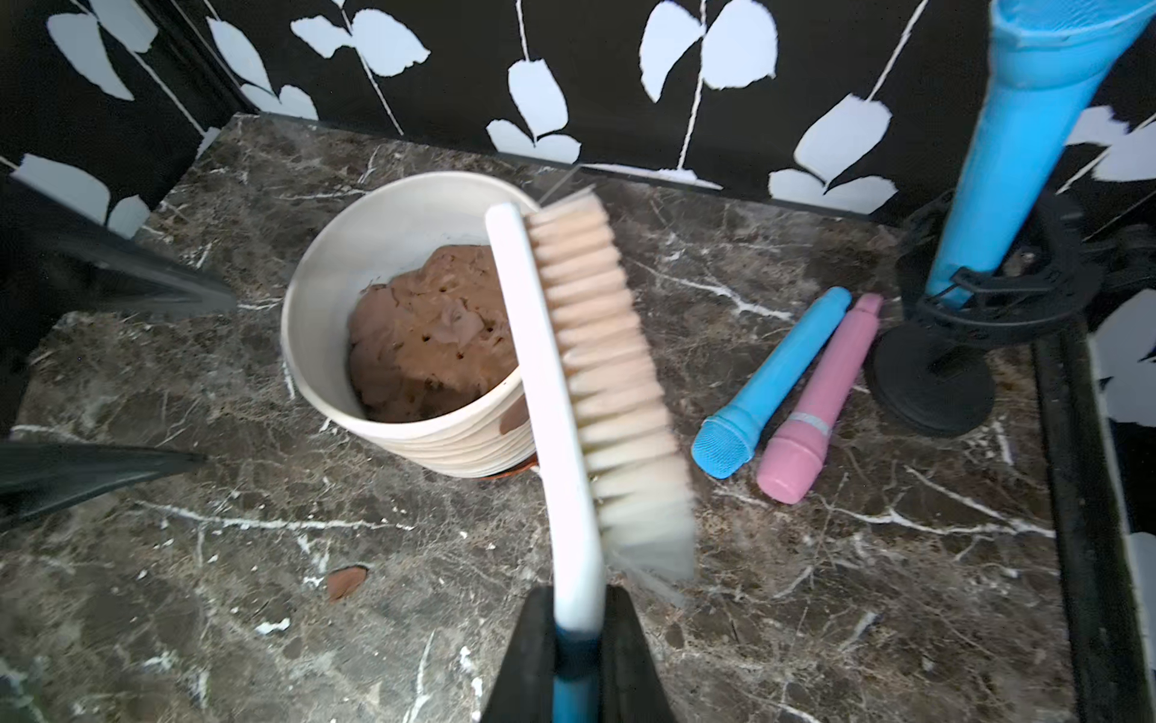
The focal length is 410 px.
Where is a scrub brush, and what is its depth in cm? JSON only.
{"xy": [616, 475], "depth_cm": 8.5}
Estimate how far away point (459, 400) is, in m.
0.31
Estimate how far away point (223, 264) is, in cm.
53.7
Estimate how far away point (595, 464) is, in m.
0.09
